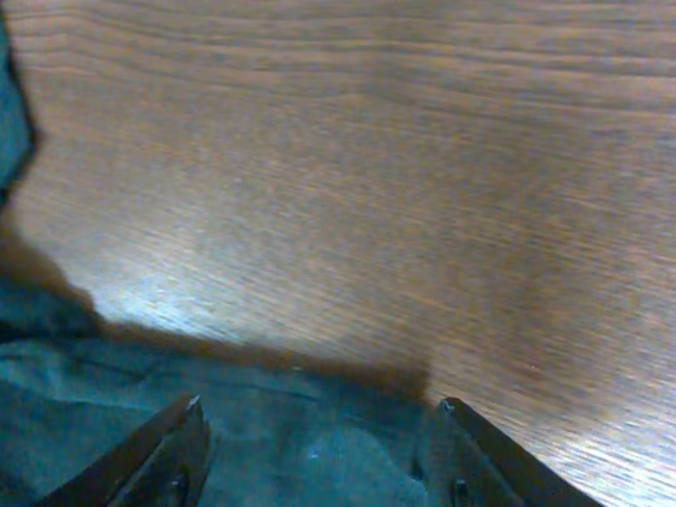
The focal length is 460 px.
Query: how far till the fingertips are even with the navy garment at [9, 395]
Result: About 7.5 cm
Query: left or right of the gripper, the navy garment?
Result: Left
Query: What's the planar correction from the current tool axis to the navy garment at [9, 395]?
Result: 13.0 cm to the left, 6.3 cm down
